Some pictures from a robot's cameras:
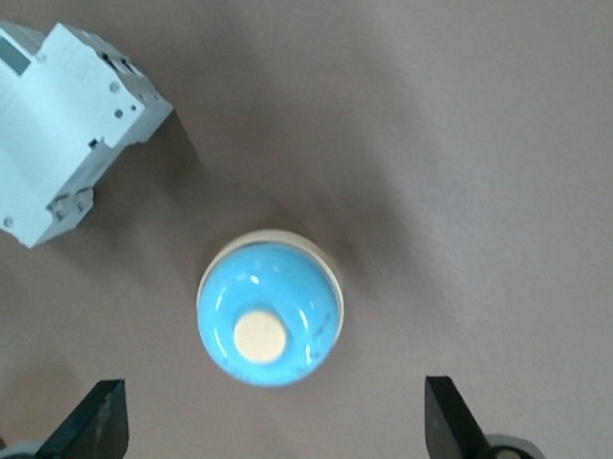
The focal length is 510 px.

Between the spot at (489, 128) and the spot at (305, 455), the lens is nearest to the spot at (489, 128).
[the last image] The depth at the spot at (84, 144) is 0.183 m.
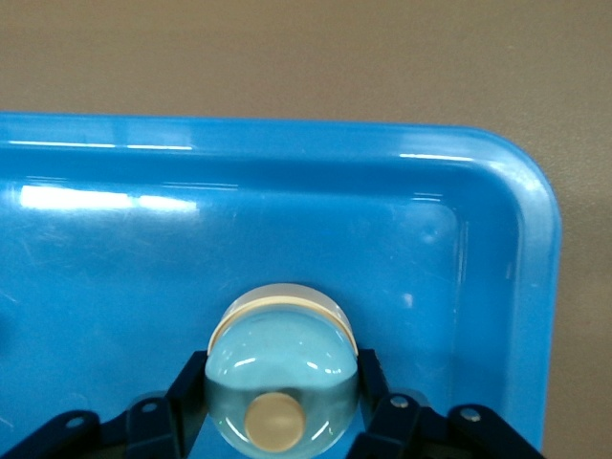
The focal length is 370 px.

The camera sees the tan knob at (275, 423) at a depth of 0.114 m.
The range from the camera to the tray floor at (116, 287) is 0.169 m.
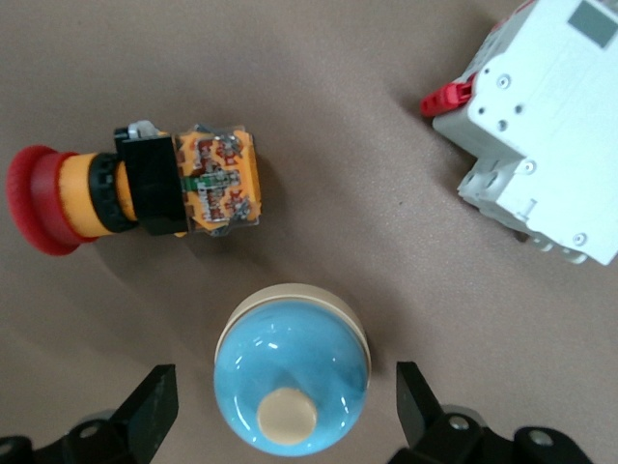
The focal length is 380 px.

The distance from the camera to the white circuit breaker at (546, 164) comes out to 0.112 m.
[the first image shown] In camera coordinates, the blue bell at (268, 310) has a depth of 0.193 m.
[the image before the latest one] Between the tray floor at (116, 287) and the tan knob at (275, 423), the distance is 0.101 m.
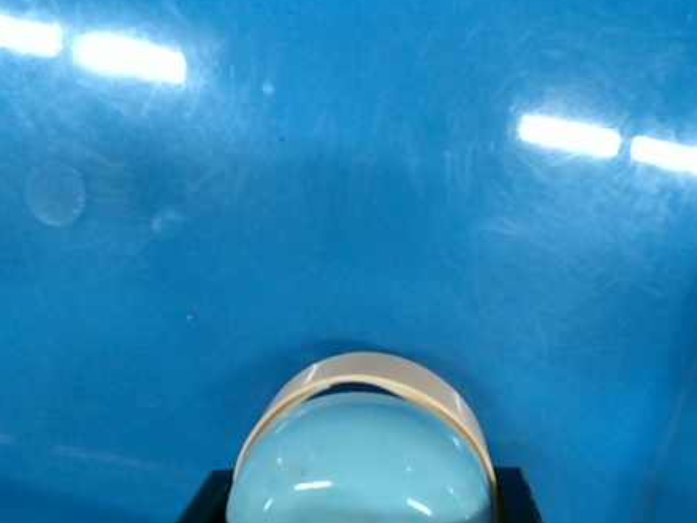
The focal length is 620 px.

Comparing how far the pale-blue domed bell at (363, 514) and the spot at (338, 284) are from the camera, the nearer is the pale-blue domed bell at (363, 514).
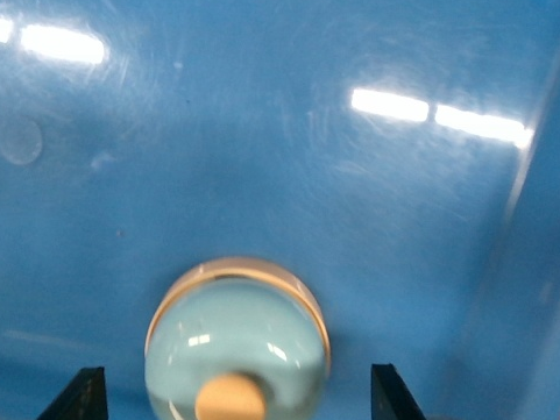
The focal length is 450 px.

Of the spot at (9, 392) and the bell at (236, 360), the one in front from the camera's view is the bell at (236, 360).
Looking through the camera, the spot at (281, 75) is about 0.151 m away.
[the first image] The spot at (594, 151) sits 0.209 m from the camera.
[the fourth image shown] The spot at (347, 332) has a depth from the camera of 0.162 m.
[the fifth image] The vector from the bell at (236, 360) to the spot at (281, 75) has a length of 0.092 m.
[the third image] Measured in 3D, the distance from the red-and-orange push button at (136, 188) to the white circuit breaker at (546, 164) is 0.127 m.
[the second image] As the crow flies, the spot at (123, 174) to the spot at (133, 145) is 0.030 m.
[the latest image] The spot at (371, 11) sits 0.148 m from the camera.
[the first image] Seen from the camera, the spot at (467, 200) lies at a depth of 0.216 m.
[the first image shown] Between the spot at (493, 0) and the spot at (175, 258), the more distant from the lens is the spot at (175, 258).
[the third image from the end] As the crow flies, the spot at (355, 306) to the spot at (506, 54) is 0.104 m.
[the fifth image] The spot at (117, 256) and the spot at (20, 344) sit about 0.052 m from each other.
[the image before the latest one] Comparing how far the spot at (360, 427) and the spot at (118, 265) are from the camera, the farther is the spot at (118, 265).
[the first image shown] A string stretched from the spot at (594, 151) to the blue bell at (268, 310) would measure 0.150 m.
